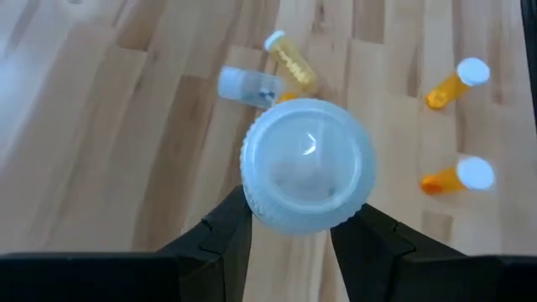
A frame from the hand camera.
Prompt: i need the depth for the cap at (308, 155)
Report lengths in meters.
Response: The cap at (308, 155) sits about 0.076 m away.

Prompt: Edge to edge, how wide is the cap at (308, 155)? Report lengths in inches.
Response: 1.5 in, roughly.

